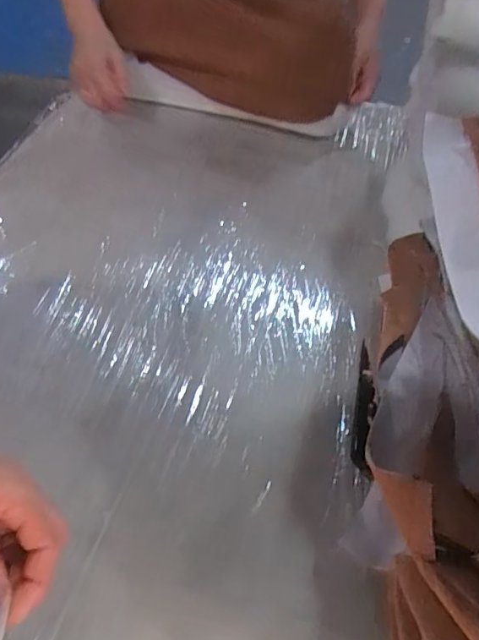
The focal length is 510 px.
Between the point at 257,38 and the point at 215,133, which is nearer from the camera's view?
the point at 257,38

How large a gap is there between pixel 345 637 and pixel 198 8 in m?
0.845

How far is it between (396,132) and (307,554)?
0.716 meters

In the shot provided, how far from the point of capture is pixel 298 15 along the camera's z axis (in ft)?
2.457

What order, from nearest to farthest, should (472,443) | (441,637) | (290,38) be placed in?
(441,637)
(472,443)
(290,38)

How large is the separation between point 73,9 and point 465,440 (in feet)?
2.830

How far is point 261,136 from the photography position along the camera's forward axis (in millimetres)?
917

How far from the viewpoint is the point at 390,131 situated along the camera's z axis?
2.926ft

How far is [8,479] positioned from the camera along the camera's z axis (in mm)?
330

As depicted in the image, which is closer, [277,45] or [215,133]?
[277,45]

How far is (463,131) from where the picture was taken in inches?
13.84

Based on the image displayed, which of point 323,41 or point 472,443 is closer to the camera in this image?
point 472,443

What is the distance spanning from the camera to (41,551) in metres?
0.332

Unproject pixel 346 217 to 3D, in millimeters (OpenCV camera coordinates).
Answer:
(151, -145, 720)

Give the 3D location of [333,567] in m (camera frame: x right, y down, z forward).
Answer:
(0.075, 0.199, 0.425)

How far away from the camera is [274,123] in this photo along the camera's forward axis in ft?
2.859

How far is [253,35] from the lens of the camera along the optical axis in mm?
794

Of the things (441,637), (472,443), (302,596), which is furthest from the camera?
(302,596)

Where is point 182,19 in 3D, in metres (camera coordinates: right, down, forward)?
(-0.094, -0.491, 0.810)

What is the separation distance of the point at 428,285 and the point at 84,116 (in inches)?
27.89

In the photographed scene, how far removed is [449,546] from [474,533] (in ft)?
0.055

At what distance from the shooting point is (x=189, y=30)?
0.822m

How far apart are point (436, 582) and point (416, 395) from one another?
5.13 inches
